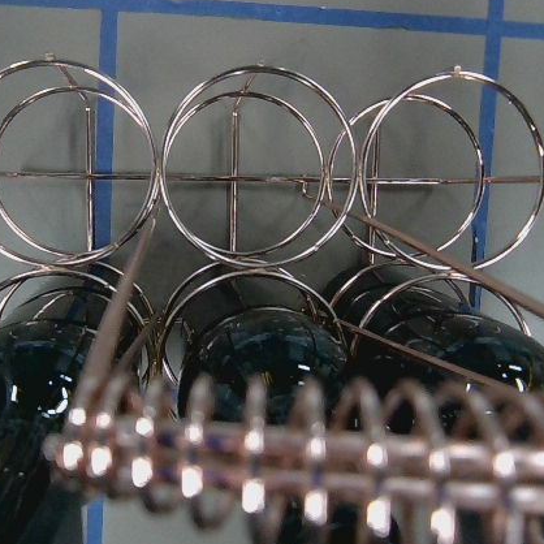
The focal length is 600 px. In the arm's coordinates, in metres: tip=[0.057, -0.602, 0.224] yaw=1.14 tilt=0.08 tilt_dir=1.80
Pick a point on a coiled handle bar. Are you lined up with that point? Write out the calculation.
Coiled handle bar: at (318, 461)
Going straight down, the gripper lands at: (261, 494)
Offset right in the picture ~ 0.009 m
Offset up in the picture ~ 0.019 m
Picture right, in the arm's axes = (cos(yaw), sin(yaw)) = (cos(1.14), sin(1.14)) = (0.418, 0.909)
Picture up, in the arm's axes = (-sin(yaw), cos(yaw)) = (-0.909, 0.418)
Move = offset right * picture right + offset up * picture up = 0.009 * (0.418, 0.909) + 0.019 * (-0.909, 0.418) = (-0.014, 0.016) m
Target = tip + move = (0.057, -0.602) + (-0.014, 0.016) = (0.043, -0.586) m
Distance to move = sqrt((-0.014)**2 + 0.016**2) = 0.021 m
Lined up (within 0.02 m)? 0.021 >= 0.02, so no
